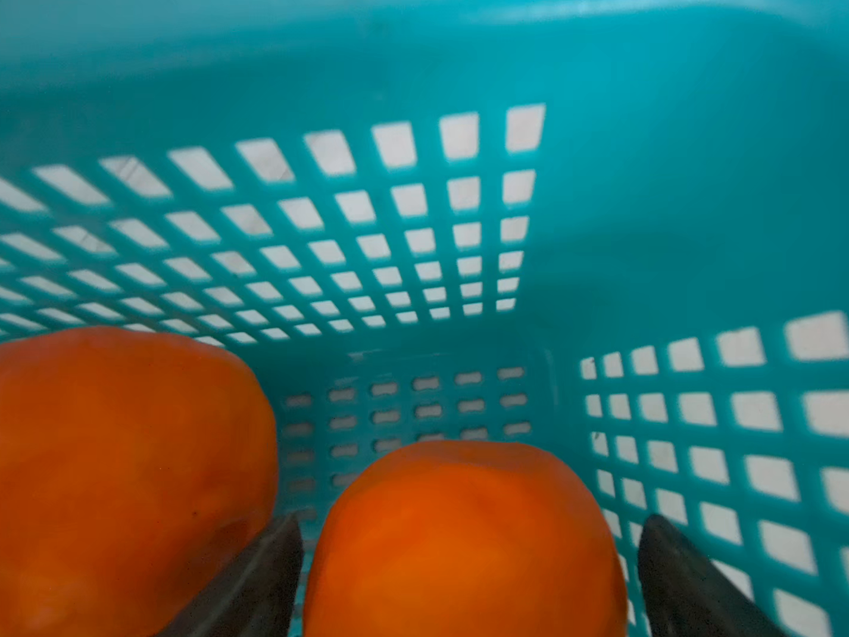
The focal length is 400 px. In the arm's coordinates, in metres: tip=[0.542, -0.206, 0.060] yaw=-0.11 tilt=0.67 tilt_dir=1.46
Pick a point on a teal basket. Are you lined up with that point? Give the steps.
Teal basket: pixel (484, 246)
Going straight down, the gripper lands at: (460, 532)
Error right in the image ≈ 0.007 m
Error up in the image ≈ 0.063 m
Image right, in the arm's axes = (cos(yaw), sin(yaw)) = (cos(-0.11), sin(-0.11)) = (0.994, -0.110)
Image up, in the arm's axes = (-sin(yaw), cos(yaw)) = (0.110, 0.994)
Move = error right × image right + error up × image up = 0.007 × (0.994, -0.110) + 0.063 × (0.110, 0.994) = (0.014, 0.062) m
Target = tip + move = (0.542, -0.206) + (0.014, 0.062) = (0.556, -0.144) m
Distance to move = √(0.014² + 0.062²) = 0.064 m
Lined up (within 0.02 m)? 0.064 ≥ 0.02, so no
